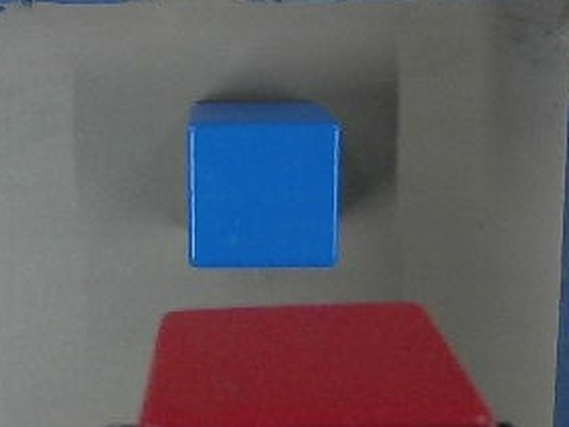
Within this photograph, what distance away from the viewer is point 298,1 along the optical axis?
0.339 meters

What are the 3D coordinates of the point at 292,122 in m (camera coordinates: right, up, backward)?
(0.003, 0.030, -0.305)

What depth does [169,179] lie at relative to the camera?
1.154ft

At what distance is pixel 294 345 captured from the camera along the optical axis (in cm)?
15.7

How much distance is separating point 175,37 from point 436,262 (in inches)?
5.18

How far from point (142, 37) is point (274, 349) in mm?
208

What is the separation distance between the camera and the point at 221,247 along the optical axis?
30.8 centimetres

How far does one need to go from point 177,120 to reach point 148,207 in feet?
0.115

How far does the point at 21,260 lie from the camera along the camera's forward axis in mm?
355

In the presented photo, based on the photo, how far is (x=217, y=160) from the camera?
302 mm

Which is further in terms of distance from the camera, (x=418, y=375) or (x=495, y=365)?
(x=495, y=365)

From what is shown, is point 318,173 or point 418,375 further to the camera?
point 318,173

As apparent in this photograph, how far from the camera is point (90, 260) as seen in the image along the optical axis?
1.173ft

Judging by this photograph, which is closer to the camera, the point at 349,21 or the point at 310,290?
the point at 349,21

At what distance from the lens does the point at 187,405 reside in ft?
0.446

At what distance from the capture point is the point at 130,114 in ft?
1.131

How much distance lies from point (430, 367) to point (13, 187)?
9.35 inches

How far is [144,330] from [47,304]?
3.9 cm

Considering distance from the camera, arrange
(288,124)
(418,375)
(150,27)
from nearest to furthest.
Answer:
(418,375), (288,124), (150,27)

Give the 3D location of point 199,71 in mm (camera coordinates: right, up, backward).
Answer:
(-31, 52, -343)

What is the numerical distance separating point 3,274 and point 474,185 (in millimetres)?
182

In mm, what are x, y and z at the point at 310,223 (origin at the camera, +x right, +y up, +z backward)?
(8, -3, -308)

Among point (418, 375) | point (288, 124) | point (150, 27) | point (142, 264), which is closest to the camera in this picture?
point (418, 375)
